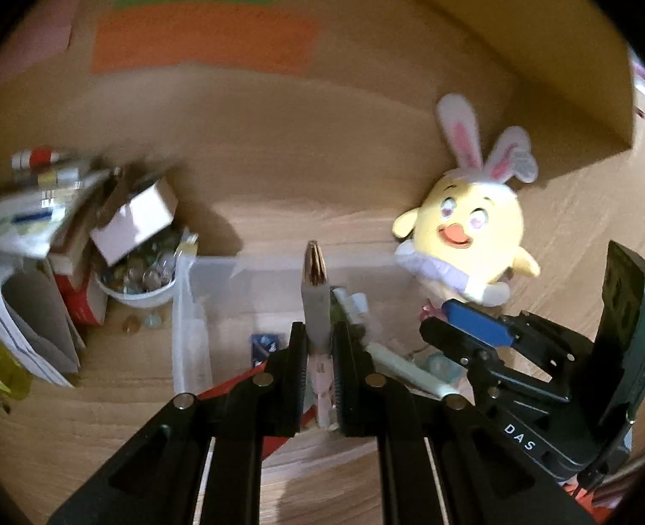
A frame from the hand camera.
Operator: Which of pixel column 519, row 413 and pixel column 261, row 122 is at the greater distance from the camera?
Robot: Pixel column 261, row 122
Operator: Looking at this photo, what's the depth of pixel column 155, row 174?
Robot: 20.8 centimetres
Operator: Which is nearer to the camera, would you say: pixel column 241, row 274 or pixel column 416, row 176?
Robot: Pixel column 241, row 274
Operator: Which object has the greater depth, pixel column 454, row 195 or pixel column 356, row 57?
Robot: Pixel column 454, row 195
